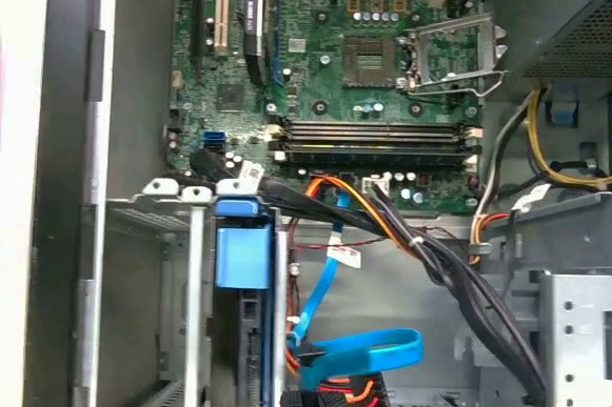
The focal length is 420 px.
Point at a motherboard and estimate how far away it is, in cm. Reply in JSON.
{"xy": [294, 82], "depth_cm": 33.1}
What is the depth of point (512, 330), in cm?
22.0
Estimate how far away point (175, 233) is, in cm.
33.9
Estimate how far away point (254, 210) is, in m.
0.181
